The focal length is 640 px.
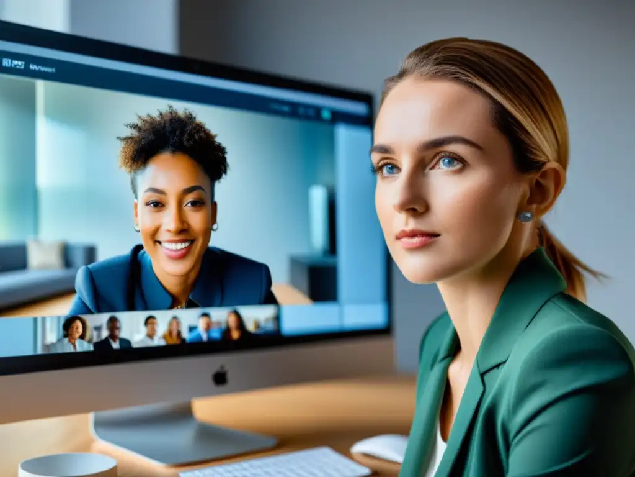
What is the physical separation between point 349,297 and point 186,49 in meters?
0.71

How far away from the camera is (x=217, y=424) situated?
1.01 metres

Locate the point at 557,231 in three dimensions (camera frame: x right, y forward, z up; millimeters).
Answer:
(513, 1376, 15)

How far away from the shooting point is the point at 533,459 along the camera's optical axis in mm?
476

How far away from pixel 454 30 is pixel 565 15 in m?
0.23

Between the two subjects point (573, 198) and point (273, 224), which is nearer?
point (273, 224)

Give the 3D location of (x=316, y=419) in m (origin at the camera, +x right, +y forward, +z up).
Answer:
(0.00, 1.03, -0.29)

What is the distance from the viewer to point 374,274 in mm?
1066

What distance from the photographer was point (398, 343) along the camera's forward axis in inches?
58.2

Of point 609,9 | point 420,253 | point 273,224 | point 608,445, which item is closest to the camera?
point 608,445

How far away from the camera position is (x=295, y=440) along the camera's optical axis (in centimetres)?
91

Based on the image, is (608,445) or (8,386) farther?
(8,386)

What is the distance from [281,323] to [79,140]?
1.24 feet

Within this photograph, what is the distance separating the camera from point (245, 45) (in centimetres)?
142

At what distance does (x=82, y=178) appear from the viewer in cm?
79

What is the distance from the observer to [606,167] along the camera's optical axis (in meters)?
1.35

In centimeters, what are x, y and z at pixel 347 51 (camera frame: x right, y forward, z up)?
(7, 143, 41)

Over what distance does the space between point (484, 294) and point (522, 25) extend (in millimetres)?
959

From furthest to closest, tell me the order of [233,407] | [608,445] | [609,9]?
[609,9]
[233,407]
[608,445]

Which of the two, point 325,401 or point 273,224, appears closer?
point 273,224

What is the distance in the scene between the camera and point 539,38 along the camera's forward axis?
1377mm

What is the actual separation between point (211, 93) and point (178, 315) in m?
0.31

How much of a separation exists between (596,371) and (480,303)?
16 centimetres
